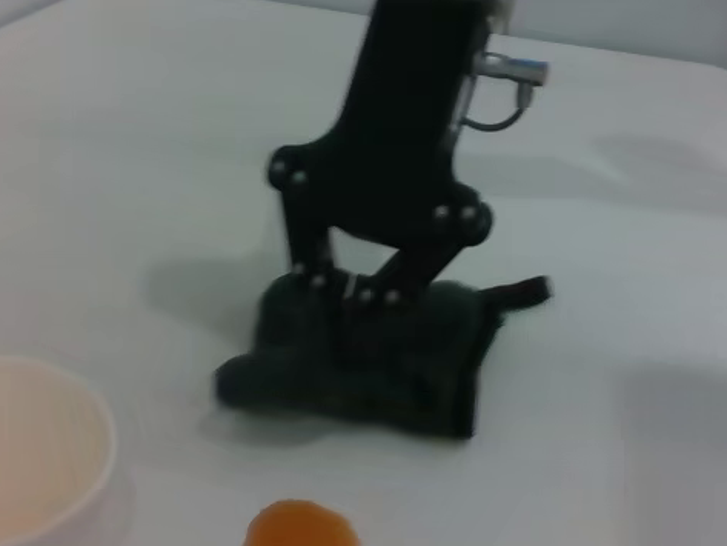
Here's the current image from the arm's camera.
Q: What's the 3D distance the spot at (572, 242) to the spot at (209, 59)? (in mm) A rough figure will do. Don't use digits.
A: Three hundred forty-five millimetres.
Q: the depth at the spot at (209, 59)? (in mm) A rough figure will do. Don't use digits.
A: Seven hundred thirty millimetres.
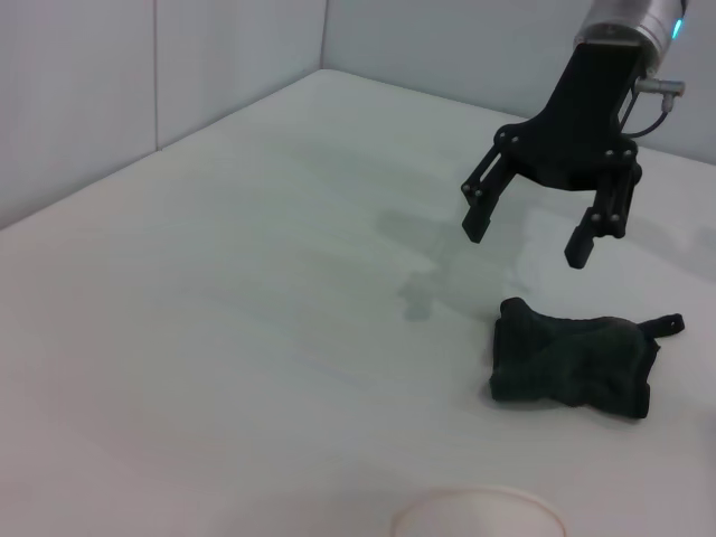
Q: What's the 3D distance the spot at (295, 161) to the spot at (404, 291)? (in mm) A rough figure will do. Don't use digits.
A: Two hundred twenty-six millimetres.
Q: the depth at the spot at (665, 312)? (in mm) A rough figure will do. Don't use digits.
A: Five hundred thirty-six millimetres.
